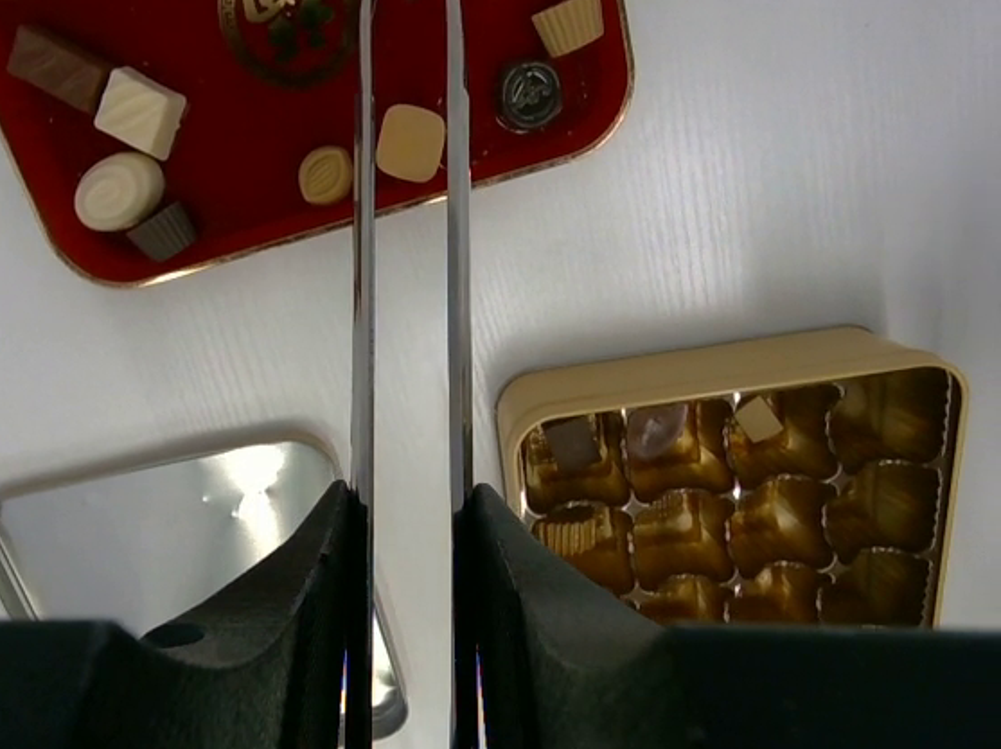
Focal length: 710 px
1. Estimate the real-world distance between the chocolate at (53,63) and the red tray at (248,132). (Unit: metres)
0.074
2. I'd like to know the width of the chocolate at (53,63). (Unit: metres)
0.020
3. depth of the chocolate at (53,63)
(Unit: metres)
0.262
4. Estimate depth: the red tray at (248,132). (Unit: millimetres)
286
